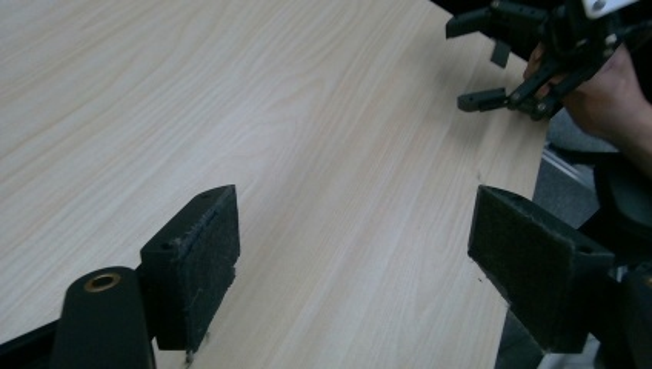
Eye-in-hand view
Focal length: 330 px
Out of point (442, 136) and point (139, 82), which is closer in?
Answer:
Point (139, 82)
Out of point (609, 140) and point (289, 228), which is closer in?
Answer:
Point (289, 228)
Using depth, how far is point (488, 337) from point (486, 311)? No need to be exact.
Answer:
Roughly 0.02 m
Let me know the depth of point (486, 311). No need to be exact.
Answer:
Roughly 0.27 m
